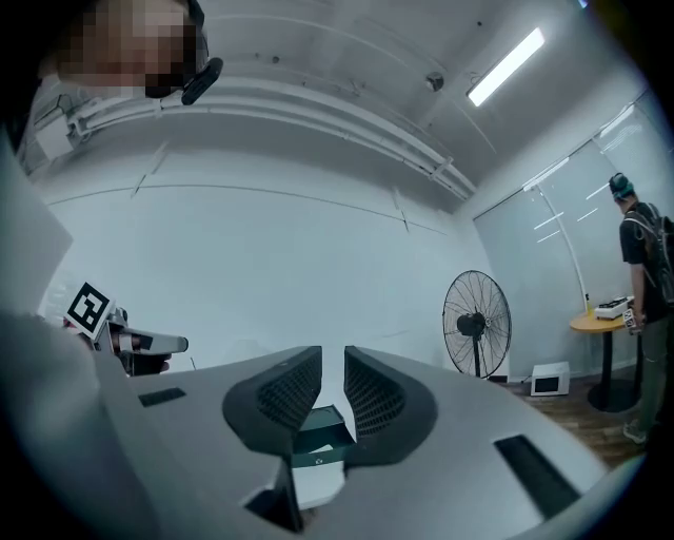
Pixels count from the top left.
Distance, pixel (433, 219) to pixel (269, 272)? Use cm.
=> 235.6 cm
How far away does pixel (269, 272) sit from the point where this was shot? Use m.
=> 0.937 m
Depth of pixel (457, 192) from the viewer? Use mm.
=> 2158 mm
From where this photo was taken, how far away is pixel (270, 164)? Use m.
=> 1.264 m
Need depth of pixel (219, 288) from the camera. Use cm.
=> 77.7 cm
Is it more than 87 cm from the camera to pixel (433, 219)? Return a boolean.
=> true
